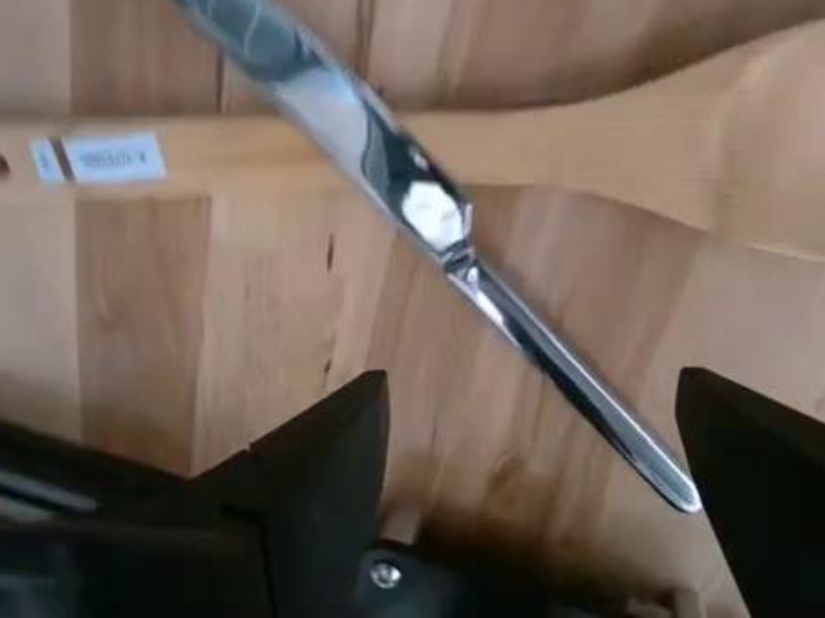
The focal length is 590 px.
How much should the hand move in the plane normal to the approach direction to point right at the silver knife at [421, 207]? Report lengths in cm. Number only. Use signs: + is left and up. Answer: [3.0, 2.0]
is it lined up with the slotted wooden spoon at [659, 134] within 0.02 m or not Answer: No.
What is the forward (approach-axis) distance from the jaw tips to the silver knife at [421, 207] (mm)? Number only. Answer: 64
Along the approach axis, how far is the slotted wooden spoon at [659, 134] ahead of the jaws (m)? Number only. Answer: 0.055
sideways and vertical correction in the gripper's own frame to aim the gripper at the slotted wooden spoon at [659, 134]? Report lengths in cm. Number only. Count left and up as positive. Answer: [-3.1, 4.1]
